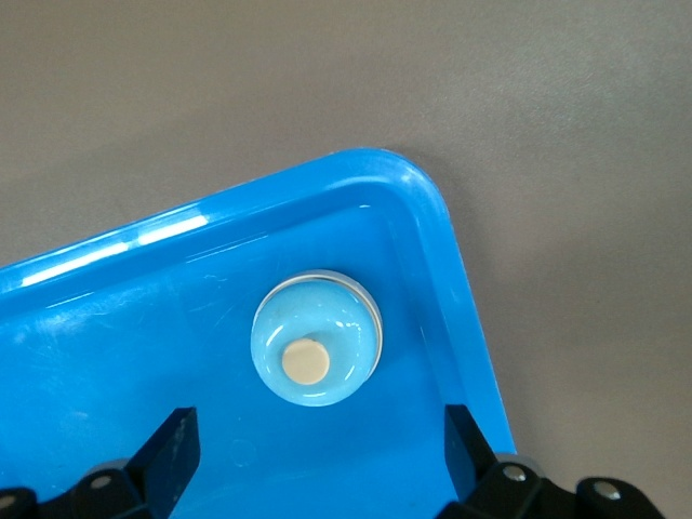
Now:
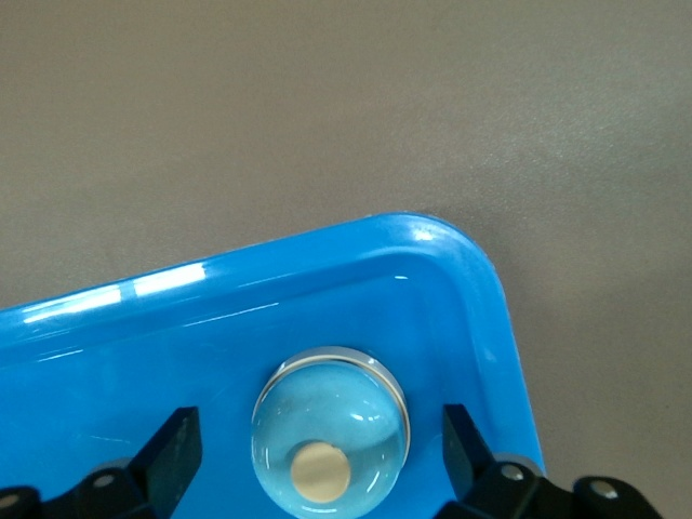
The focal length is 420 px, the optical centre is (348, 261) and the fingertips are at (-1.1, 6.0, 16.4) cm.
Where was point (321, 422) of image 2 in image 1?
[305, 325]
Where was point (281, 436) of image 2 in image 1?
[274, 337]
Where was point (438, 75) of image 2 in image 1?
[390, 24]
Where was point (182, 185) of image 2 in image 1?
[175, 141]
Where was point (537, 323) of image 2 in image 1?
[486, 238]
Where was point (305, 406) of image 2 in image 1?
[292, 313]
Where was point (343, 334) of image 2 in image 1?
[323, 259]
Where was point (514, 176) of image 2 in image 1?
[461, 111]
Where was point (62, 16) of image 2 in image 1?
out of view
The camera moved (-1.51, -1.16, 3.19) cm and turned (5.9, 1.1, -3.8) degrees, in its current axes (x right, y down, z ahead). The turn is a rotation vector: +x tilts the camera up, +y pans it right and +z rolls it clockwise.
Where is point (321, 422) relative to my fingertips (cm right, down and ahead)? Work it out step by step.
Same point in image 1: (305, 325)
Lens distortion: small
Corrected for the turn = (305, 325) rotated by (-5.9, -1.1, 3.8) degrees = (290, 367)
Disparity in y = 367 − 422 = -55 px
Pixels from centre = 367 − 261 = 106 px
Depth = (focal length × move down − pixels from centre × move ahead) ÷ disparity = (420 × (-1.16) − 106 × 3.19) ÷ (-55) = (-487.2 − 338.14) ÷ (-55) = -825.34 ÷ (-55) = 15.0 cm
Right of the camera = (x − centre x) × depth ÷ focal length = (321 − 348) × 15.0 ÷ 420 = -1.0 cm
Down from the camera = (y − centre y) × depth ÷ focal length = (422 − 261) × 15.0 ÷ 420 = 5.8 cm
From the fingertips = (right, down, depth) − fingertips = (-1.0, 5.8, 15.0) − (-1.1, 6.0, 16.4) = (0.1, -0.2, -1.4) cm
Would closing now pinch that exact spot? yes
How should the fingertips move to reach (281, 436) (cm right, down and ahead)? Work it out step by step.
Same point in image 1: (274, 337)
Lens distortion: small
Corrected for the turn = (274, 337) rotated by (-5.9, -1.1, 3.8) degrees = (257, 377)
Disparity in y = 377 − 436 = -59 px
Pixels from centre = 377 − 261 = 116 px
Depth = (focal length × move down − pixels from centre × move ahead) ÷ disparity = (420 × (-1.16) − 116 × 3.19) ÷ (-59) = (-487.2 − 370.04) ÷ (-59) = -857.24 ÷ (-59) = 14.5 cm
Right of the camera = (x − centre x) × depth ÷ focal length = (281 − 348) × 14.5 ÷ 420 = -2.3 cm
Down from the camera = (y − centre y) × depth ÷ focal length = (436 − 261) × 14.5 ÷ 420 = 6.0 cm
From the fingertips = (right, down, depth) − fingertips = (-2.3, 6.0, 14.5) − (-1.1, 6.0, 16.4) = (-1.2, 0.0, -1.9) cm
Would closing now pinch that exact spot? yes
